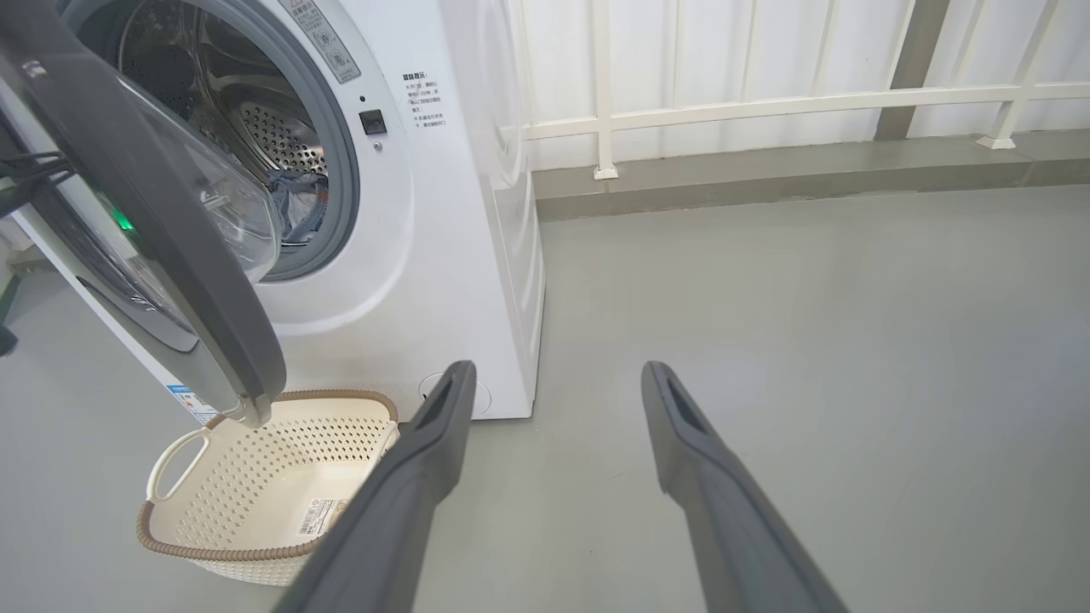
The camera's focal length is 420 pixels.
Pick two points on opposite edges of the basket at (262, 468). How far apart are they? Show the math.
Physical size ≈ 22.3 cm
Endpoints: (194, 562), (319, 391)
Apparent size = √((319 − 194)² + (562 − 391)²) = 212 px
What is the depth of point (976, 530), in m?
0.413
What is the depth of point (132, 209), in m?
0.183
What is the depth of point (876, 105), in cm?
104.8
